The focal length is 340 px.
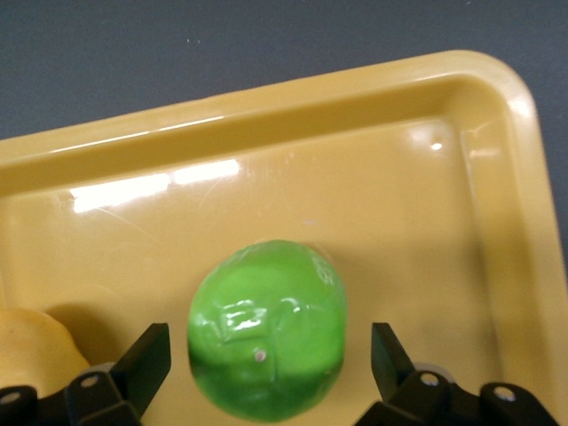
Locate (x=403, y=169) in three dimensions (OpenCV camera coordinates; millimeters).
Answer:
(67, -26, 196)

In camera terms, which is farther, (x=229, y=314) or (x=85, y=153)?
(x=85, y=153)

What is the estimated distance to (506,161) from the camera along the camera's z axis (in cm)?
17.0

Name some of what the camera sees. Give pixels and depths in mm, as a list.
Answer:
- green apple (266, 342): 126 mm
- potato (31, 351): 159 mm

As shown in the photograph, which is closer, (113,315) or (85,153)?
(85,153)

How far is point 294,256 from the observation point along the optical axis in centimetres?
13.9

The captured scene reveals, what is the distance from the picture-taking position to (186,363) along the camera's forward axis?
0.666 feet

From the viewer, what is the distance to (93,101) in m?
0.21

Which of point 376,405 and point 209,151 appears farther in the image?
point 209,151

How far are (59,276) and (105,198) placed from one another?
56 millimetres

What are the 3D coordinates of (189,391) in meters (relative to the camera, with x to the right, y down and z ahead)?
(-0.057, 0.105, 0.203)

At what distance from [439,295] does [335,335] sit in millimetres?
92

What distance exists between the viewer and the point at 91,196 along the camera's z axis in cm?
20.7

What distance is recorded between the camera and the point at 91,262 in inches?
8.12

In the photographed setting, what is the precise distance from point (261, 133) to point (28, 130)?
14.7cm

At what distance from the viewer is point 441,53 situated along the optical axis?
167 millimetres

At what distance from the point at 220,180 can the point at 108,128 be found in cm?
6.4

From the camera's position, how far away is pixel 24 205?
209 mm
